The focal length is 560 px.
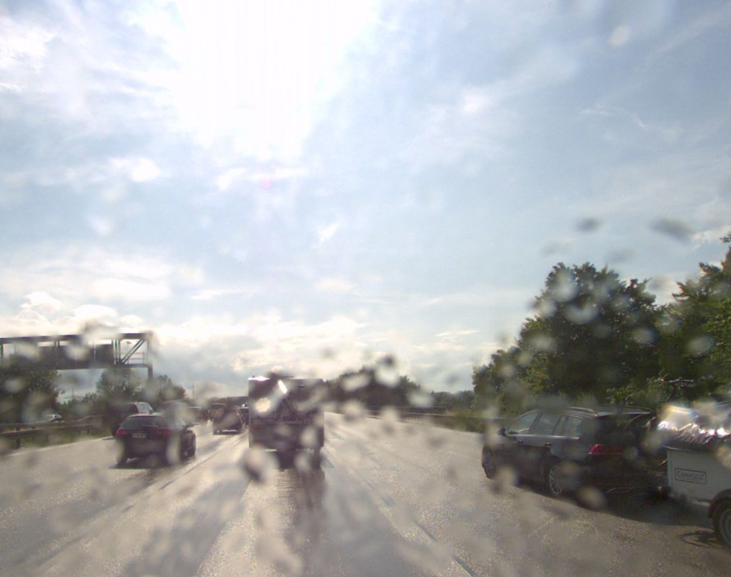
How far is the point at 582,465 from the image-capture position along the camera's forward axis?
823 centimetres

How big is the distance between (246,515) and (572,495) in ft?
15.7

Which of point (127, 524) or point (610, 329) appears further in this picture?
point (610, 329)

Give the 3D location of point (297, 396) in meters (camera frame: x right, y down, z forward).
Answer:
(-1.92, 2.92, 15.28)

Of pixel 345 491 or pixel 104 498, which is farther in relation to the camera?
pixel 345 491

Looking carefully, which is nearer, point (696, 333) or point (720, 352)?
point (720, 352)

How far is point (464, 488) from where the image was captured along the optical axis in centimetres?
967

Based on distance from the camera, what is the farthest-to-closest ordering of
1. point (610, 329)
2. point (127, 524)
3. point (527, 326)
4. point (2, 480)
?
point (527, 326)
point (610, 329)
point (2, 480)
point (127, 524)

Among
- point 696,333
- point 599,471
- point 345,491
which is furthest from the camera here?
point 696,333

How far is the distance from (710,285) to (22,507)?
2737cm

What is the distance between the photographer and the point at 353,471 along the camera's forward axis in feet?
40.5

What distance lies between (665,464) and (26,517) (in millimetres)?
8763

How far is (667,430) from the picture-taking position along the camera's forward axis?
6759mm

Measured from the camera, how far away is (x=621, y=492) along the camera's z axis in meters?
7.64

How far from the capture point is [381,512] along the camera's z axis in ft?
24.3

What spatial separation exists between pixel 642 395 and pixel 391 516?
1912 cm

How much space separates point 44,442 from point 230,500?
1819 centimetres

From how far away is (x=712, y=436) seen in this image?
19.8ft

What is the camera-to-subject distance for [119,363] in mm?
45060

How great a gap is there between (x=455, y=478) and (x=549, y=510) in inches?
133

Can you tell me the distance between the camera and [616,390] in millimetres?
25004

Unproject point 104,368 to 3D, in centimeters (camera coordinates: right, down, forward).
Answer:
(-2237, 641, 4480)

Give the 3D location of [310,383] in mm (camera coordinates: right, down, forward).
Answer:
(-1601, 2619, 15593)
